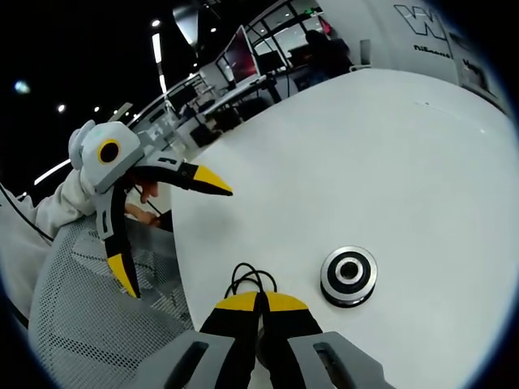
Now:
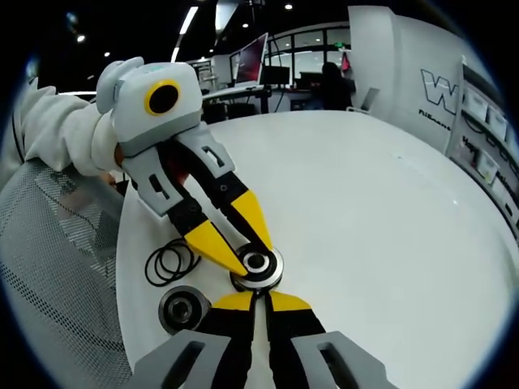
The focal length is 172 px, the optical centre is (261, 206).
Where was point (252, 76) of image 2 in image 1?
[249, 71]
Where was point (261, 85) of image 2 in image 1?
[263, 75]
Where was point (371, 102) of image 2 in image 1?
[368, 54]
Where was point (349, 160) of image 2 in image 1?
[385, 120]
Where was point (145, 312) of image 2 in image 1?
hidden
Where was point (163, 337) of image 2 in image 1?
[262, 369]
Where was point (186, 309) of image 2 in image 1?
hidden
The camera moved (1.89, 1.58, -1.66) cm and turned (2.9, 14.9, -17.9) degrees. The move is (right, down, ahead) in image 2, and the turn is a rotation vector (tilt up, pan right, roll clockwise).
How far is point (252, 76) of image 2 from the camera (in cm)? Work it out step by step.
In image 1: (249, 71)
Lens distortion: too large to triangulate
Depth ≈ 54.8 cm
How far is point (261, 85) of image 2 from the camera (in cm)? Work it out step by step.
In image 1: (263, 75)
Lens distortion: too large to triangulate
Depth ≈ 52.9 cm
